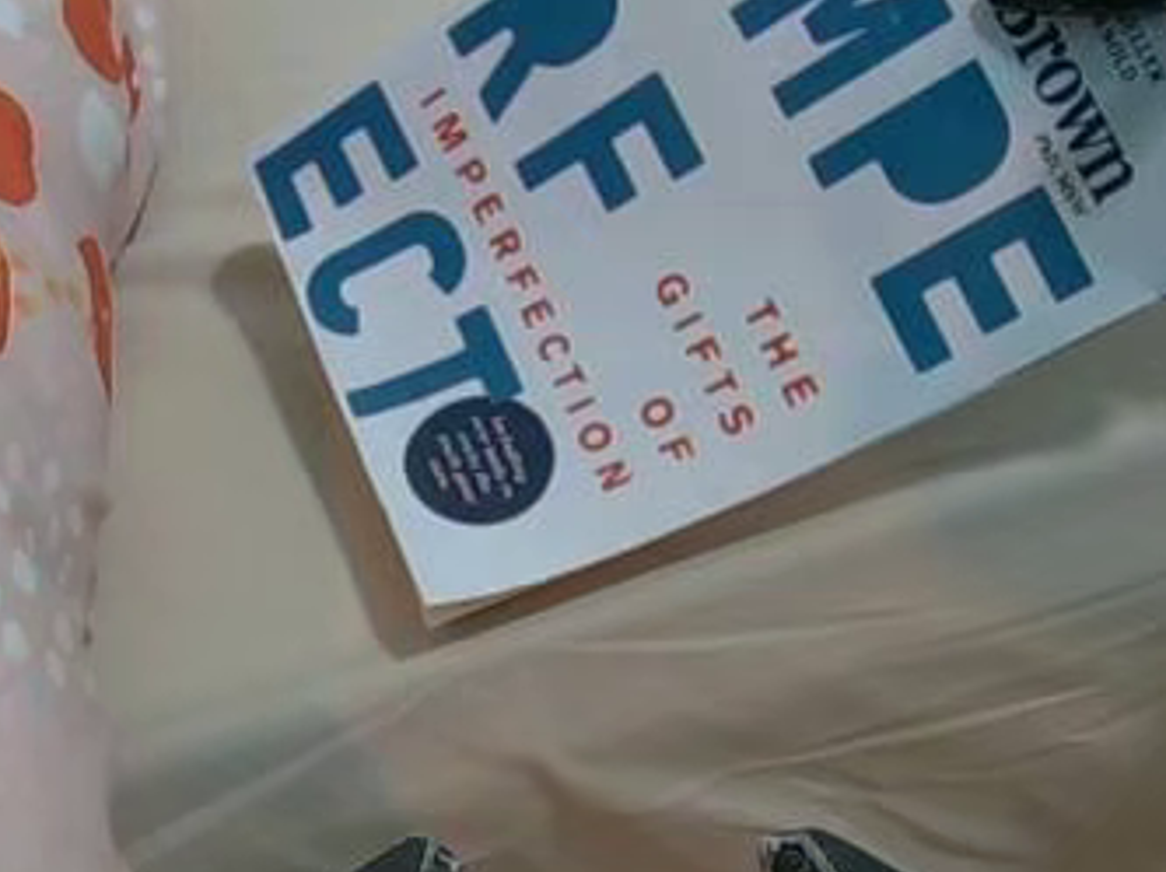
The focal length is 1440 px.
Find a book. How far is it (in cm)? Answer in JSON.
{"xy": [726, 194], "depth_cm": 33.4}
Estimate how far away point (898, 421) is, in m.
0.323
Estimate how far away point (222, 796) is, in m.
0.338
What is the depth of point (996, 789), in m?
0.403
